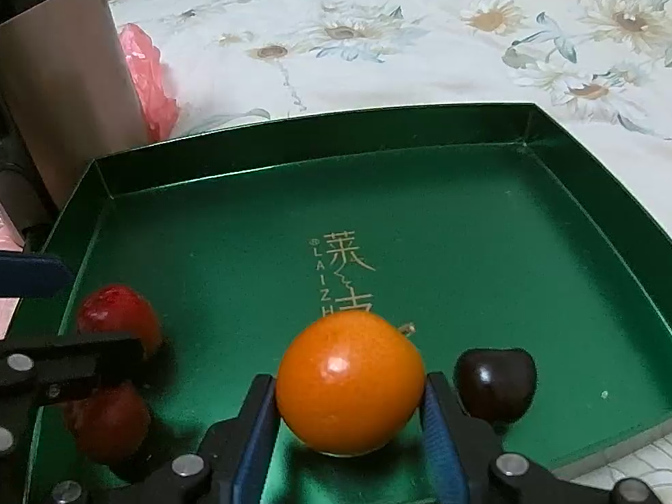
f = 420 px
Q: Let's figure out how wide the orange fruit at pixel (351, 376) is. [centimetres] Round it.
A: Probably around 4 cm.
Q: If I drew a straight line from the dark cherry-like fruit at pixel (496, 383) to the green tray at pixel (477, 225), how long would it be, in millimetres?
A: Best guess: 108 mm.
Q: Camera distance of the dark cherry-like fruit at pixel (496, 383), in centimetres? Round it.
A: It's roughly 12 cm from the lens.
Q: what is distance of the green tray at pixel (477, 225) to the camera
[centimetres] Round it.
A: About 21 cm.
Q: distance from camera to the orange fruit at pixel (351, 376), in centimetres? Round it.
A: Looks like 10 cm.
